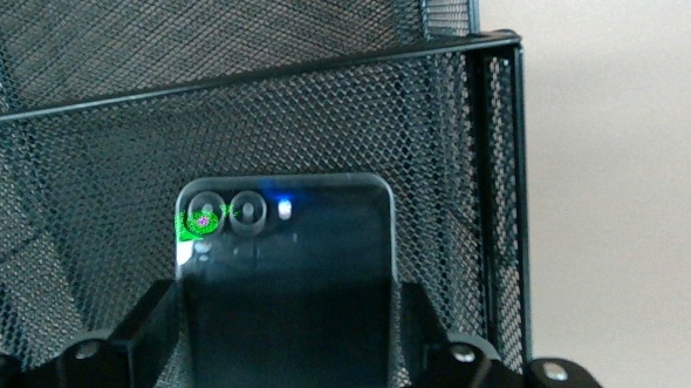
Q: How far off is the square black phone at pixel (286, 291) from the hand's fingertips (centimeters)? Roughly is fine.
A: 2
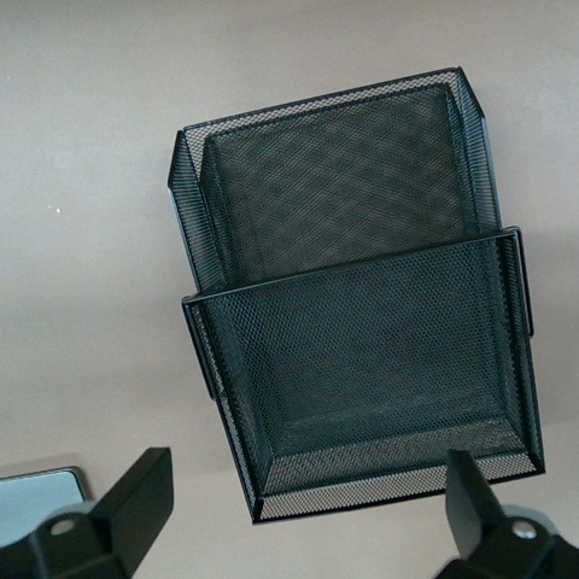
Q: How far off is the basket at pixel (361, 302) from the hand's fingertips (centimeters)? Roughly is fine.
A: 33
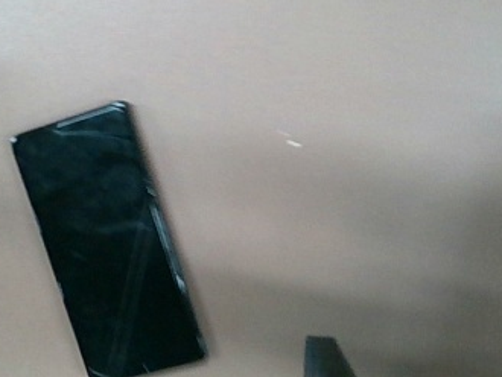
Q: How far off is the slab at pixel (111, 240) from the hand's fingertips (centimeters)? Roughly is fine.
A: 18
